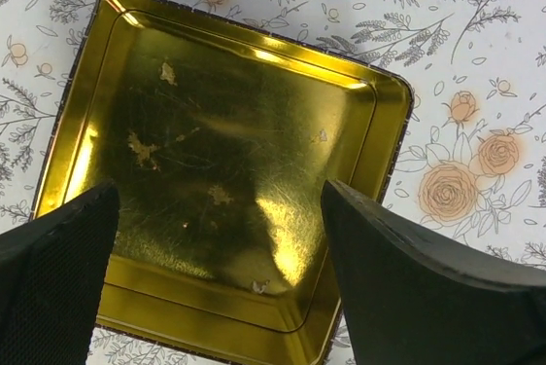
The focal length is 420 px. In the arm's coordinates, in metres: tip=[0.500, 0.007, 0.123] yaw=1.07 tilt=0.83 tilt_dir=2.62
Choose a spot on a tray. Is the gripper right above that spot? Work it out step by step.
Tray: at (218, 115)
Going straight down, the gripper lands at: (219, 160)
Offset right in the picture ~ -0.001 m
Offset up in the picture ~ 0.028 m
Picture right, in the arm's axes = (cos(yaw), sin(yaw)) = (cos(1.07), sin(1.07)) = (0.480, 0.877)
Picture up, in the arm's axes = (-sin(yaw), cos(yaw)) = (-0.877, 0.480)
Move = offset right * picture right + offset up * picture up = -0.001 * (0.480, 0.877) + 0.028 * (-0.877, 0.480) = (-0.025, 0.013) m
Target = tip + move = (0.500, 0.007) + (-0.025, 0.013) = (0.475, 0.020) m
Length of the move = sqrt((-0.025)**2 + 0.013**2) = 0.028 m
Lined up (within 0.02 m)? 0.028 >= 0.02, so no
